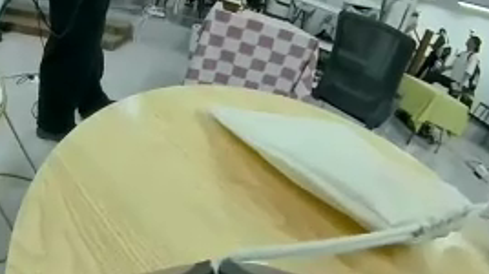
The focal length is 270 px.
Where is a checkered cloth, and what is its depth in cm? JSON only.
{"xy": [243, 50], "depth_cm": 149.0}
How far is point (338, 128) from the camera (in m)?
0.425
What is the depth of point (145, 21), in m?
3.331
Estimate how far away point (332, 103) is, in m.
1.761
